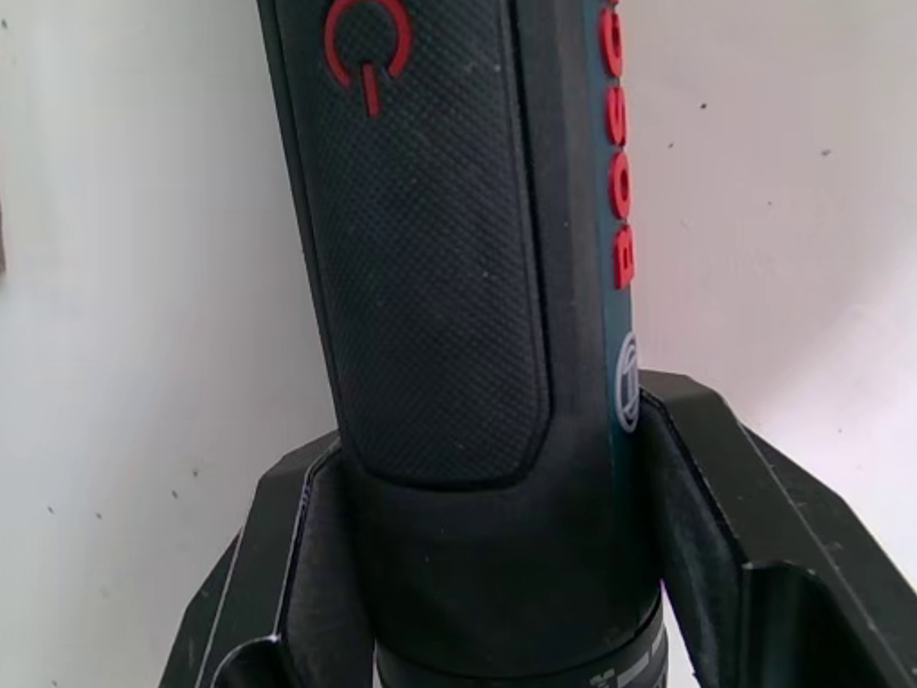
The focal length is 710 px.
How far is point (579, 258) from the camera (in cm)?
6.8
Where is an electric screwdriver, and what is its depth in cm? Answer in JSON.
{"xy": [453, 98], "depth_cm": 6.3}
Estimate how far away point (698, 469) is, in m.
0.067
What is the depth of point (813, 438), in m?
0.104
